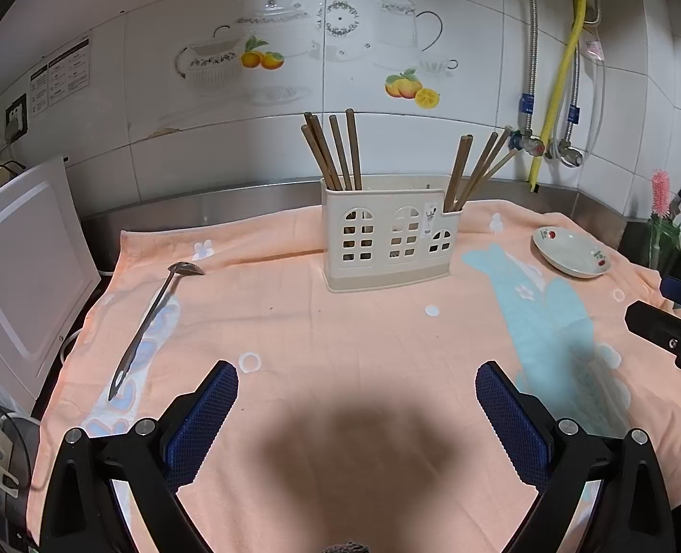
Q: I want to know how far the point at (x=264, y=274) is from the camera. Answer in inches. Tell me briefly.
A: Approximately 17.1 inches.
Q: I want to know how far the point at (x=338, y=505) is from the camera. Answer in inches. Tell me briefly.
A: Approximately 7.1 inches.
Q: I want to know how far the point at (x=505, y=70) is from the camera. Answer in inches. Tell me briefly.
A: Approximately 15.5 inches.
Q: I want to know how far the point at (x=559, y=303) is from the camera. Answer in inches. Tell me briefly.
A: Approximately 14.8 inches.
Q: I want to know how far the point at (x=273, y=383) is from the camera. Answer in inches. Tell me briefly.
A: Approximately 11.0 inches.
